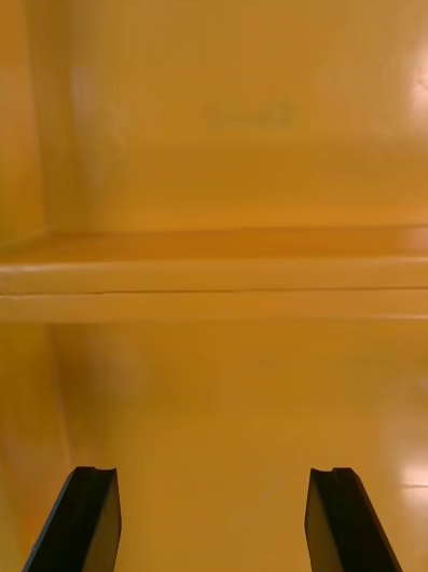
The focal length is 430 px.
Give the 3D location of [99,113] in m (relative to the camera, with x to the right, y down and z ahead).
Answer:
(-0.067, -0.100, 0.245)

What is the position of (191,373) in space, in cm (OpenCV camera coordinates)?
(-1.5, 5.7, 28.0)

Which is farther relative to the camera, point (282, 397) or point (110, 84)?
point (282, 397)

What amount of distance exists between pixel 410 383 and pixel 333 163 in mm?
147

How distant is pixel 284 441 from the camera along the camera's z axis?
287 millimetres

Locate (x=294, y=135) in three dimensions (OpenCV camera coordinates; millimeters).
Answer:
(46, -85, 238)

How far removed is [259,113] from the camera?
0.237 m

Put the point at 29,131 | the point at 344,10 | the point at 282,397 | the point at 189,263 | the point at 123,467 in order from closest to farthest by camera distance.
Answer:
the point at 189,263
the point at 344,10
the point at 29,131
the point at 282,397
the point at 123,467

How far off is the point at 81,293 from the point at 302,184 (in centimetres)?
13.7

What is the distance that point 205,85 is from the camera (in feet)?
0.772

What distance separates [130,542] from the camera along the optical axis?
0.320 metres

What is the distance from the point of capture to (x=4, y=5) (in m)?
0.222

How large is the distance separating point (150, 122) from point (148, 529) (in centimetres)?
28.2

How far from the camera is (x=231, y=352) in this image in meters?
0.274

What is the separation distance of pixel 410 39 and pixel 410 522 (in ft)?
1.009

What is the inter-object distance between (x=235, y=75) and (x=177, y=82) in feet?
0.108

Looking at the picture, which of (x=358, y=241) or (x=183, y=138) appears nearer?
(x=358, y=241)

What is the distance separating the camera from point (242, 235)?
249mm

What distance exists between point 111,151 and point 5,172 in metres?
0.059

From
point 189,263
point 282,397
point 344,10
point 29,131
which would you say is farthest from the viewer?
point 282,397

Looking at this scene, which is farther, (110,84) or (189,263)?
(110,84)

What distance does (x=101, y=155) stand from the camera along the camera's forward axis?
9.87 inches

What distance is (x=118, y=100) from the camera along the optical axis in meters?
0.242
